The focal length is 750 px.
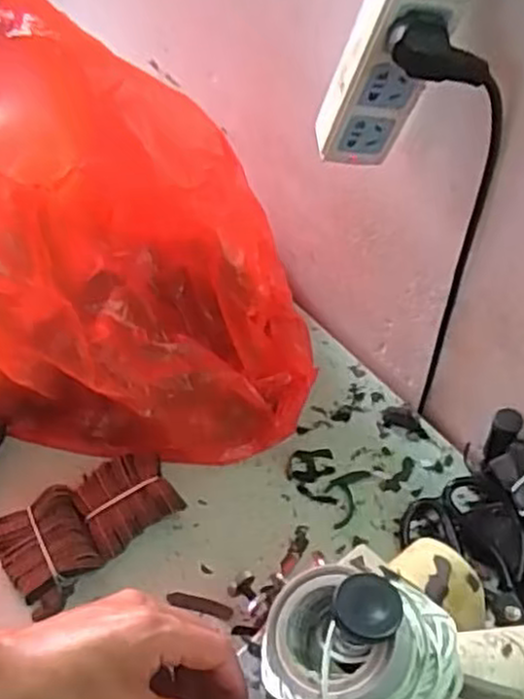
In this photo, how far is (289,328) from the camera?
672 millimetres

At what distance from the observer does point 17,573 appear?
22.99 inches

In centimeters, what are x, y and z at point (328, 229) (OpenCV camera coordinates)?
(6.1, -10.8, 73.5)

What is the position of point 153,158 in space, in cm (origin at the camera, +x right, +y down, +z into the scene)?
(-8.7, -14.7, 62.4)

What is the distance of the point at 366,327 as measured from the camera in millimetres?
760

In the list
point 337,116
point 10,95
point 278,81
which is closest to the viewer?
point 337,116

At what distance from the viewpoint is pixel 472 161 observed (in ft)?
1.856

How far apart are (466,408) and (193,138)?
328 millimetres

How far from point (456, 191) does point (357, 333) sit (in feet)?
0.701

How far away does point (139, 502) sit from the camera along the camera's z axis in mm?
625

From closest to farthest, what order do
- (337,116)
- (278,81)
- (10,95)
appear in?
(337,116) → (10,95) → (278,81)

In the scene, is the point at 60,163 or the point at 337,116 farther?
the point at 60,163

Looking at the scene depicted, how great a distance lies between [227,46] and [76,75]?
0.591 feet

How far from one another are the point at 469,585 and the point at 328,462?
232 millimetres

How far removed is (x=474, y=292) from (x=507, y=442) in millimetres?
125

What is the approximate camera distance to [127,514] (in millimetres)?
624

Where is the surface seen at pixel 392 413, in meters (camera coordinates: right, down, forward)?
(0.125, 0.064, 0.731)

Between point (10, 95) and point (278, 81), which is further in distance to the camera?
point (278, 81)

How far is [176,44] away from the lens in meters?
0.771

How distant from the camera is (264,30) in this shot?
2.235ft

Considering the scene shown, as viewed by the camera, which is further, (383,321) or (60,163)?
(383,321)

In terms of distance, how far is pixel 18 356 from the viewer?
61.6cm

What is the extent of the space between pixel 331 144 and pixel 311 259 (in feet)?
0.680
